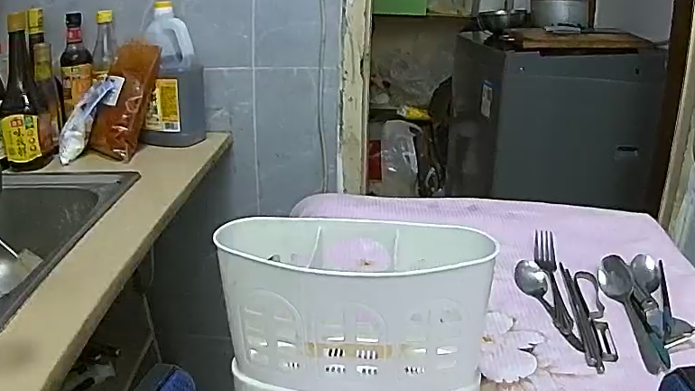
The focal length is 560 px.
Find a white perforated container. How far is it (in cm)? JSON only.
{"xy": [347, 314], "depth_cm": 33.6}
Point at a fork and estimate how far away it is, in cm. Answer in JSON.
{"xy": [543, 253], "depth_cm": 62.0}
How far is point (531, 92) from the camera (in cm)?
135.5
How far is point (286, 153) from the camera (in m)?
1.00
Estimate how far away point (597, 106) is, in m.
1.40
